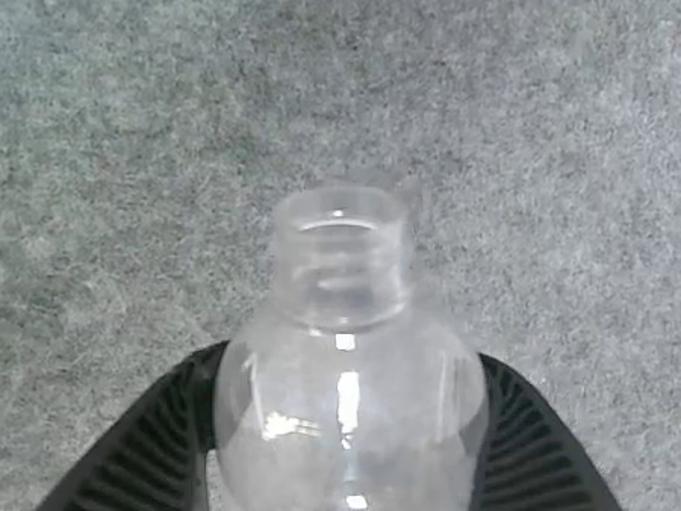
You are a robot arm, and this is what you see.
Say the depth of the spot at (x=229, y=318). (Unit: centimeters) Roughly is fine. The camera is 24 cm from the spot at (x=229, y=318).
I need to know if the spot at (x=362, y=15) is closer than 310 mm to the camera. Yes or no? yes
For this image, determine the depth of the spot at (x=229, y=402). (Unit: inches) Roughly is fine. Roughly 5 in from the viewpoint.
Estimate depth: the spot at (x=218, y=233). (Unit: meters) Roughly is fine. About 0.23 m from the camera.
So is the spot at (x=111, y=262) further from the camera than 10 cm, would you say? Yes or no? yes
